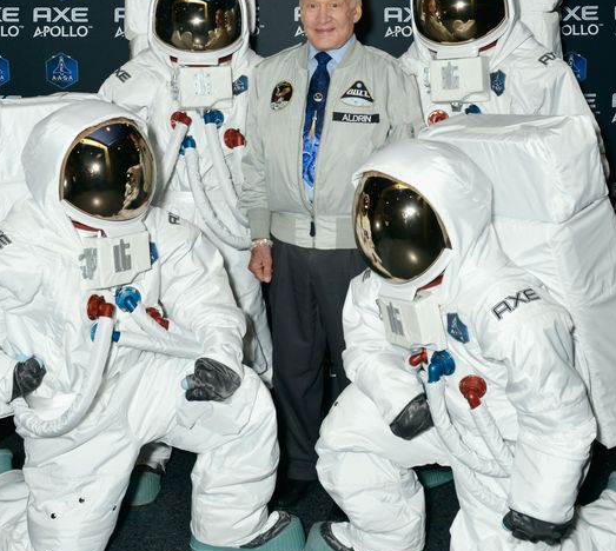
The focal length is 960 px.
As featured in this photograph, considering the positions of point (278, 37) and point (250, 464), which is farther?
point (278, 37)

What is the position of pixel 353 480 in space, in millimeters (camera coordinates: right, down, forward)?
(117, 522, 2423)

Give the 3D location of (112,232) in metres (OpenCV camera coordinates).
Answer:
(-0.49, -0.11, 2.40)

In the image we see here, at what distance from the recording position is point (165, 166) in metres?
3.03

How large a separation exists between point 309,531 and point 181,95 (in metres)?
1.39

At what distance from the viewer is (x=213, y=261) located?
265cm

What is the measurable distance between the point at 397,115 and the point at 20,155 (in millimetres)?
1092

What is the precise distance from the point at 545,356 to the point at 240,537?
39.4 inches

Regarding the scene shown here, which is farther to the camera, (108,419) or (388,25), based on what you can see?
(388,25)

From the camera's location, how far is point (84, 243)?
2.37 metres

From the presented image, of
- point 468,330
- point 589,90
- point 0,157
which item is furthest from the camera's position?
point 589,90

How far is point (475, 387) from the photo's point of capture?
2163mm

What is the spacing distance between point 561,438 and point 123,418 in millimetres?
1106

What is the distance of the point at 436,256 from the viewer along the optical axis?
216 centimetres

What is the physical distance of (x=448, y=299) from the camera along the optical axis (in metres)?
2.19

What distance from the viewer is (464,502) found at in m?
2.35

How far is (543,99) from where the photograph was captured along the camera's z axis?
9.47ft

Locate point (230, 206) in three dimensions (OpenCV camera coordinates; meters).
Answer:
(-0.25, -0.22, 3.12)

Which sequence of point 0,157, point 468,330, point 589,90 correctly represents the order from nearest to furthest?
point 468,330, point 0,157, point 589,90

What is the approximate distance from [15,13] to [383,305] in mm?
2144

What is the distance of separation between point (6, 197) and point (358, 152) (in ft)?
3.33

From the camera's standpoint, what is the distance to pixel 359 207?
223 centimetres

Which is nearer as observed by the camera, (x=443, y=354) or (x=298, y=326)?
(x=443, y=354)
